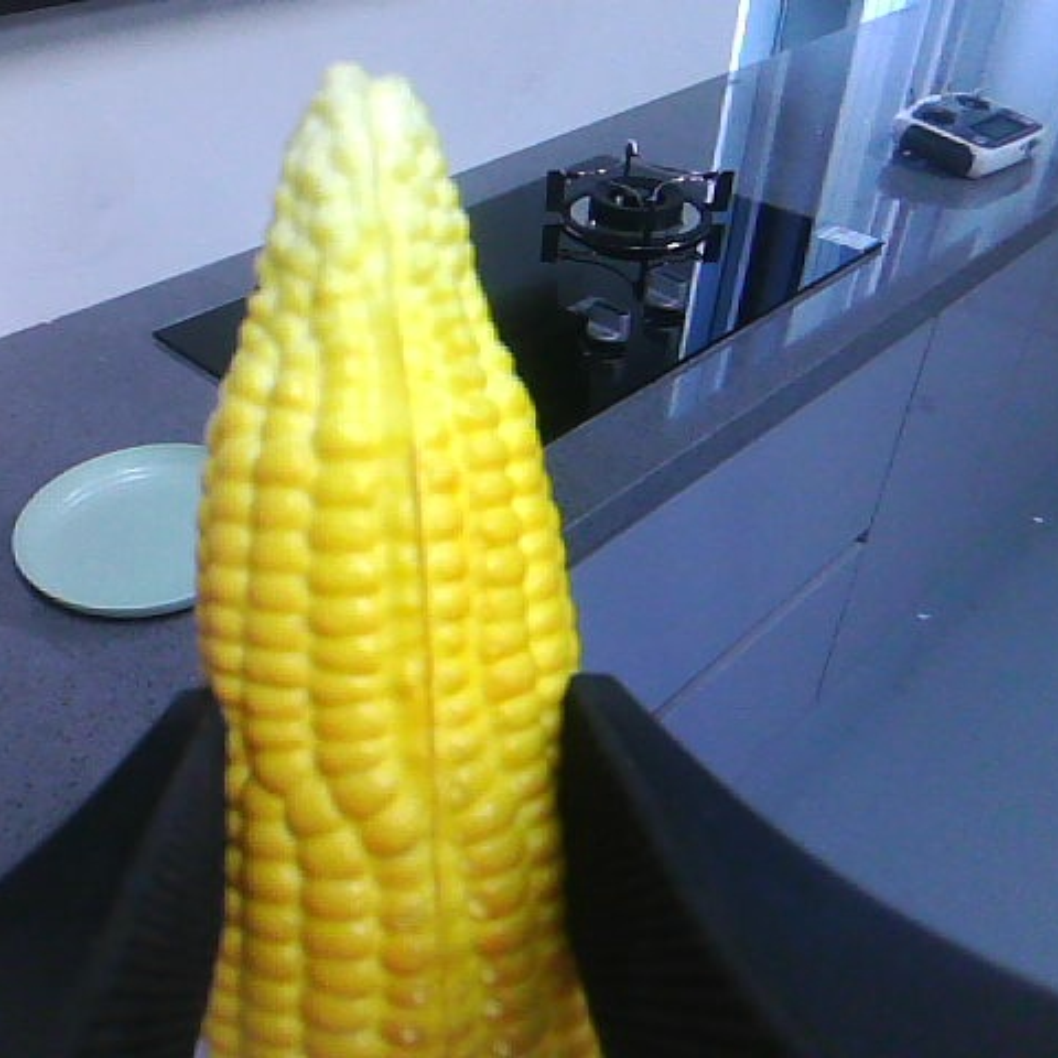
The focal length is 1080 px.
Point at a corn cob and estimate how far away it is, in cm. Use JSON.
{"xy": [384, 611], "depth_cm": 10.5}
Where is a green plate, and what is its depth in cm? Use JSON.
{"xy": [104, 538], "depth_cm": 77.7}
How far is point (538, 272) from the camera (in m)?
1.126
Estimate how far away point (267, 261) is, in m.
0.113
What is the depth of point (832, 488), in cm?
116.2
